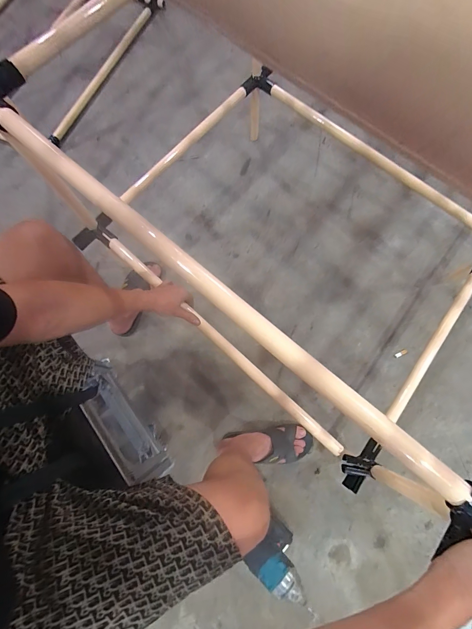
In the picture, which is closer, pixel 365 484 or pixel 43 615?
pixel 43 615

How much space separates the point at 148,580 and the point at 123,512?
7.5cm

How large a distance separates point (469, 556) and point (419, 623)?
3.01 inches

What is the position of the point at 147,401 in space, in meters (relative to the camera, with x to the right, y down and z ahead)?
(-0.256, 0.254, 0.876)

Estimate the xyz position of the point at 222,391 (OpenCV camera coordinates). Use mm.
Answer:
(-38, 224, 872)

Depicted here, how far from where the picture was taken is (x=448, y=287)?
956 millimetres

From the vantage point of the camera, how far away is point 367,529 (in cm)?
76.6

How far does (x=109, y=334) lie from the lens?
37.41 inches

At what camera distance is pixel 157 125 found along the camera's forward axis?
106.9cm

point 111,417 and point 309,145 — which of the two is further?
point 309,145

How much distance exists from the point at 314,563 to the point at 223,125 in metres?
1.352

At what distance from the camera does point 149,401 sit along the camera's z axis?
2.874 feet

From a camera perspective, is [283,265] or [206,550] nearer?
[206,550]

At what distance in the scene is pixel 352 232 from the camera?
1005 mm

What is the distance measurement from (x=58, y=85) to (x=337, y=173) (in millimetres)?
966

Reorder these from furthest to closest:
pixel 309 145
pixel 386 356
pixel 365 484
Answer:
pixel 309 145
pixel 386 356
pixel 365 484

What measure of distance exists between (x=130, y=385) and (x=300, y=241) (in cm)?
70.4

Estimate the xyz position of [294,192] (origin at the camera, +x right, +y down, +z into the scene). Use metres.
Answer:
(0.208, -0.432, 1.064)

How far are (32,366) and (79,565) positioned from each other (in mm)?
269

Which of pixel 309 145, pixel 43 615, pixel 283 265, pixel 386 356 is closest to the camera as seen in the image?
pixel 43 615

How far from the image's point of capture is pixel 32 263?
437mm

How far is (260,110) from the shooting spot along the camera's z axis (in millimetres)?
1091

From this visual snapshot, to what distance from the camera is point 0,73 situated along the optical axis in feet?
1.477
